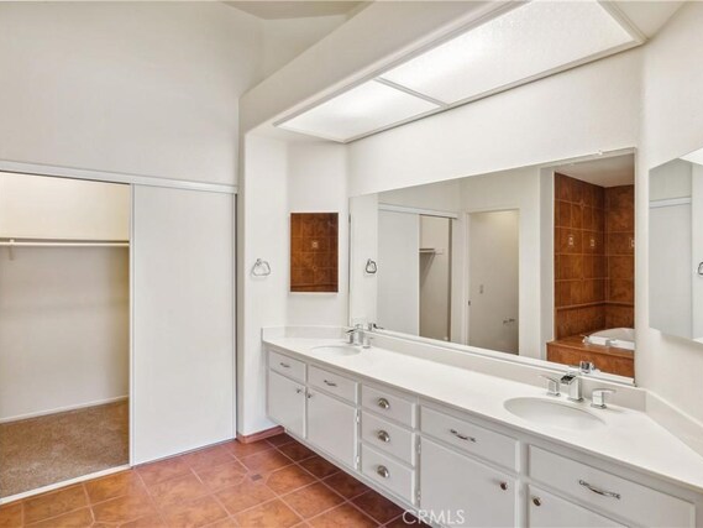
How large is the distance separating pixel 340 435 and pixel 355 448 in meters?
0.15

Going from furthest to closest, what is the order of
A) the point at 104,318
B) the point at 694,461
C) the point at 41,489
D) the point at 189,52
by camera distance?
the point at 104,318 → the point at 189,52 → the point at 41,489 → the point at 694,461

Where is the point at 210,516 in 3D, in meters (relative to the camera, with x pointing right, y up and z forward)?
(-0.82, -1.46, 2.30)

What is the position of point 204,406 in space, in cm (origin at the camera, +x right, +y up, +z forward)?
(-117, -113, 316)

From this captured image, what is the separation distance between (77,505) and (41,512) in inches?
6.9

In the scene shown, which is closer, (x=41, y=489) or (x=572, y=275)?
(x=572, y=275)

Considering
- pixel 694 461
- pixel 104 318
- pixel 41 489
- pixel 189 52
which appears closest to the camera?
pixel 694 461

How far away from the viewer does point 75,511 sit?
235cm

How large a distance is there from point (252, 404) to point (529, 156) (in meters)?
2.73

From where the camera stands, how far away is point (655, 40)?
1624 millimetres

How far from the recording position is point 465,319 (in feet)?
8.31

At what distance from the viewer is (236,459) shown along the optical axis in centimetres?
297

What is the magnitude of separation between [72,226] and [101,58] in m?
1.81

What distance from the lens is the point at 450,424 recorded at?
6.10 feet

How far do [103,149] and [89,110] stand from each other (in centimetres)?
25

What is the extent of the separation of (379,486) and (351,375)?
0.63 m

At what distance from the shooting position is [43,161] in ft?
8.18

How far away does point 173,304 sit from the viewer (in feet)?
9.88

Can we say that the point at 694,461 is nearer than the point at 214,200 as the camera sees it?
Yes

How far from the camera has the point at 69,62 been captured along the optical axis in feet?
8.48

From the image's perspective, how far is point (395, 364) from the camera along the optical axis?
256cm

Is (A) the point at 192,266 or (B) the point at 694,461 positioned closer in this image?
(B) the point at 694,461

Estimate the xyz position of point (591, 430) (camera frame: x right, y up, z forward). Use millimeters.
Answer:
(943, -656, 1557)
